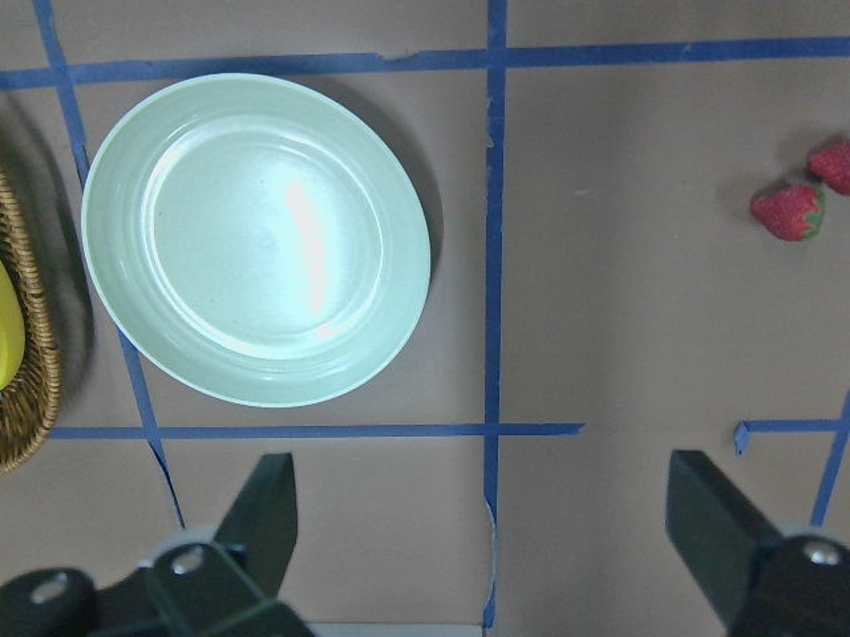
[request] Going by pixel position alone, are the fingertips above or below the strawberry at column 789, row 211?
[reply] below
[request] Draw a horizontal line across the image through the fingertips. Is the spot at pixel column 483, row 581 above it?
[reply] no
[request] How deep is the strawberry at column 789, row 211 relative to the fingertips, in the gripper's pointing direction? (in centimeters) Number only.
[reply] 19.3
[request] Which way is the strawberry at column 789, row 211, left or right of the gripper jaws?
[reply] right
